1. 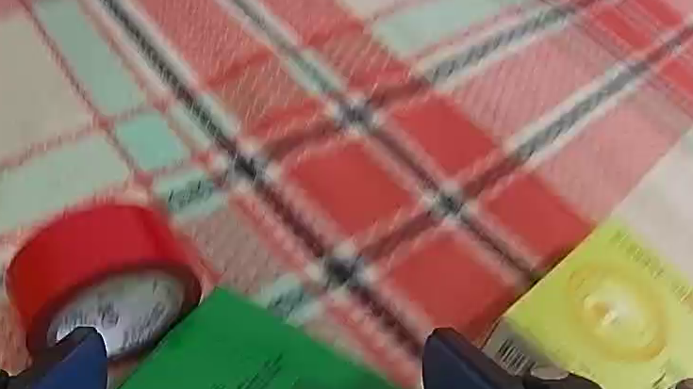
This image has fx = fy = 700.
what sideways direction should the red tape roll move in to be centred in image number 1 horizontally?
right

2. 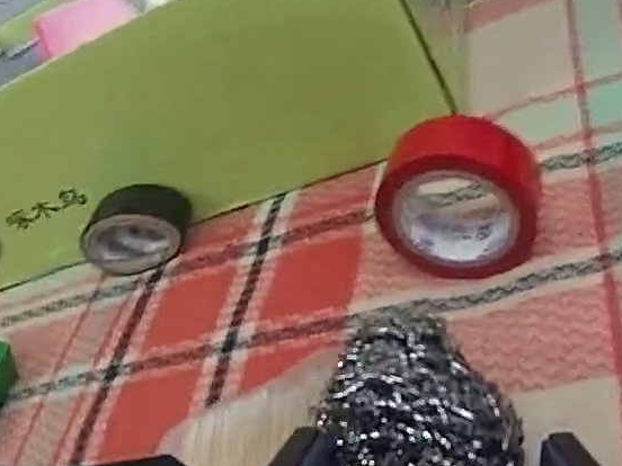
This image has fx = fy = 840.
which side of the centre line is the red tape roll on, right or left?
right

